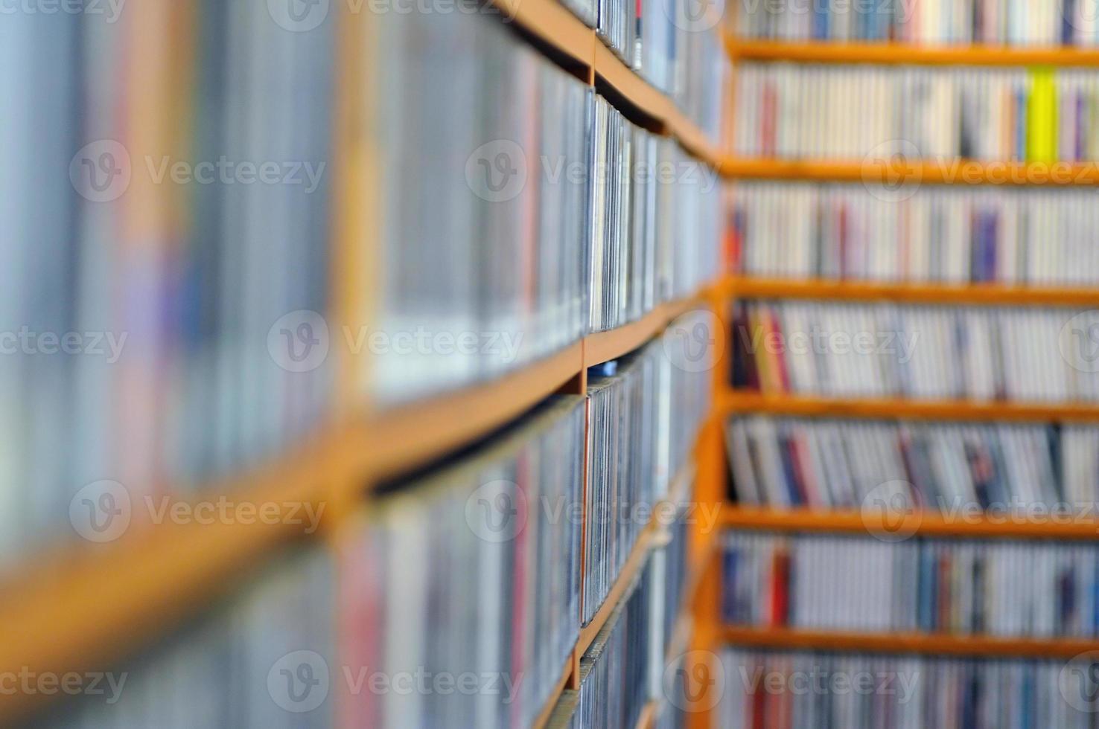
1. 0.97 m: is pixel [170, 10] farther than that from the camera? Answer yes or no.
no
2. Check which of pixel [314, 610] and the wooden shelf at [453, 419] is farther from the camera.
wooden shelf at [453, 419]
